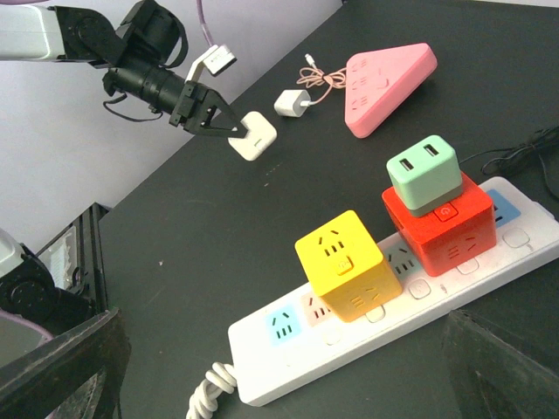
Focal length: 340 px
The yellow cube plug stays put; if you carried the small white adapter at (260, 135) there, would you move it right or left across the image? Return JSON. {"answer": "right"}
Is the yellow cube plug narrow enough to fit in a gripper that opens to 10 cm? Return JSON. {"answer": true}
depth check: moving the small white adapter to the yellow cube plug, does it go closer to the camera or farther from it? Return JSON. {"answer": "closer"}
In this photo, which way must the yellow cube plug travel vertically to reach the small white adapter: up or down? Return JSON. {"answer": "up"}
